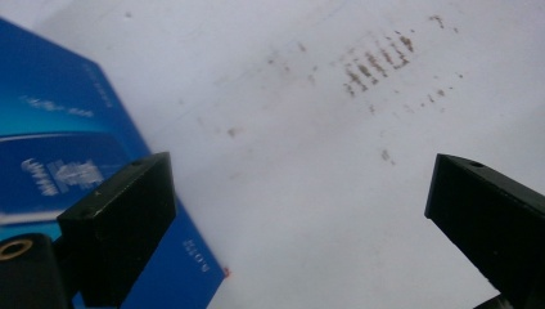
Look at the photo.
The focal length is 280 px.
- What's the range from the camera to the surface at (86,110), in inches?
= 8.5
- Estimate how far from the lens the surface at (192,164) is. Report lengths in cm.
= 27.0
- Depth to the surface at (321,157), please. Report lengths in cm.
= 26.1
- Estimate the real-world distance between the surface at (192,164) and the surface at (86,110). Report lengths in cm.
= 9.7
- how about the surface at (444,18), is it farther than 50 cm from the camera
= no
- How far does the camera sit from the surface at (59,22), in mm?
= 276
